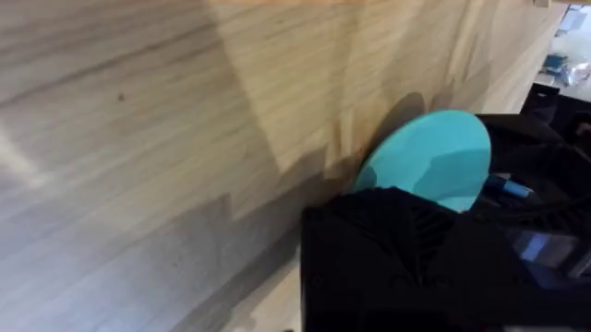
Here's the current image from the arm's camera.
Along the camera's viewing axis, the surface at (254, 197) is 5.1 inches out.
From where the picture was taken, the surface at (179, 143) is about 3.6 inches away.
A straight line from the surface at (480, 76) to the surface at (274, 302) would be 12.5 inches long.
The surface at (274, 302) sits 7.2 inches from the camera.
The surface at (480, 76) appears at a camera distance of 13.8 inches.
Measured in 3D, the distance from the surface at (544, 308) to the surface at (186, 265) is 4.5 inches.
